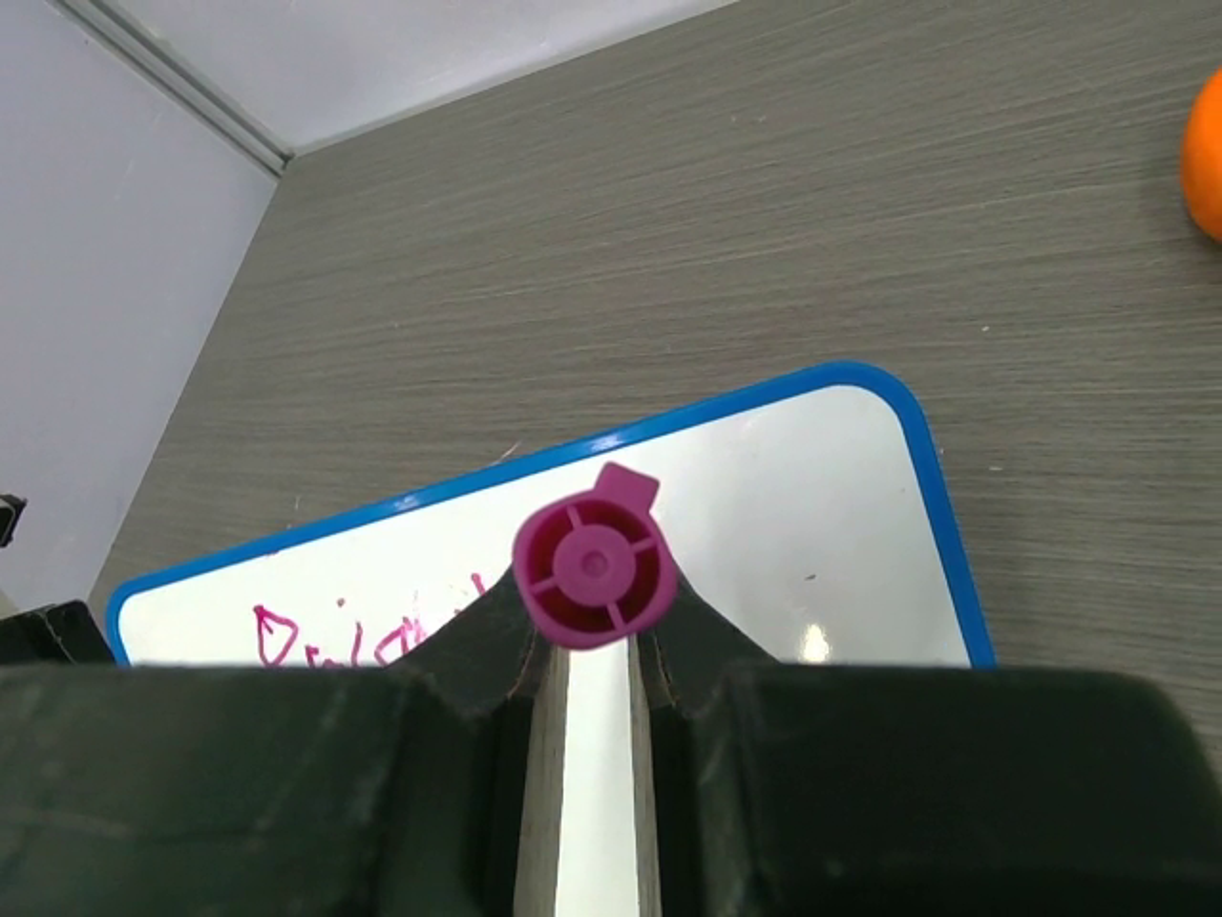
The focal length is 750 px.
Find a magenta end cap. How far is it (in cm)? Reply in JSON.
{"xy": [596, 574], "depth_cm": 8.2}
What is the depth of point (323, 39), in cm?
64.5
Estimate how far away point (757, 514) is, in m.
0.194
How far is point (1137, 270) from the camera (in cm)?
28.8
